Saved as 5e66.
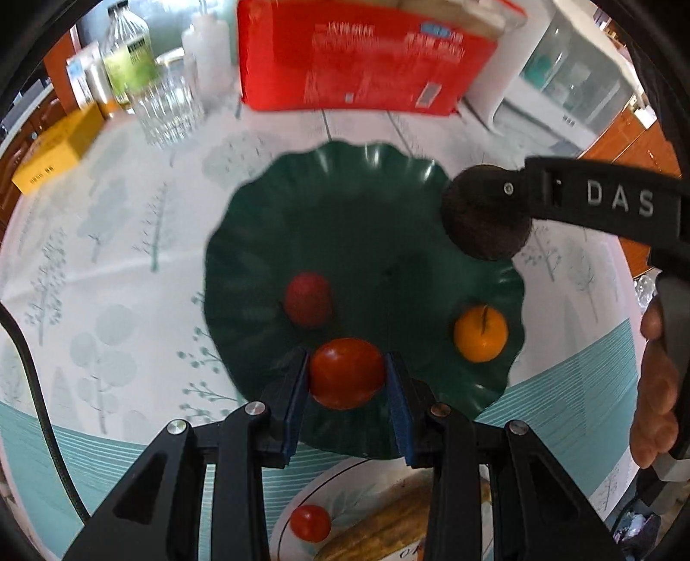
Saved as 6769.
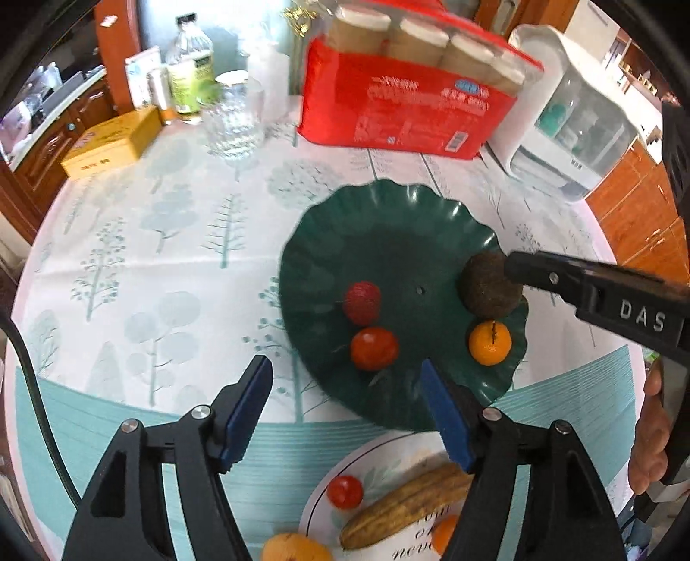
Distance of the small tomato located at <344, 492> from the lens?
It's roughly 14.6 centimetres from the lens.
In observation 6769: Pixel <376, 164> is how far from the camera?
Estimated at 31.3 centimetres.
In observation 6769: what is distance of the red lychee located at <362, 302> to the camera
Around 19.4 centimetres.
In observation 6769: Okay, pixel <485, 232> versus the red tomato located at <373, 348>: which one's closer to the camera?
The red tomato located at <373, 348> is closest.
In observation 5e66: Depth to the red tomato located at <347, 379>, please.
Looks like 10.5 centimetres.
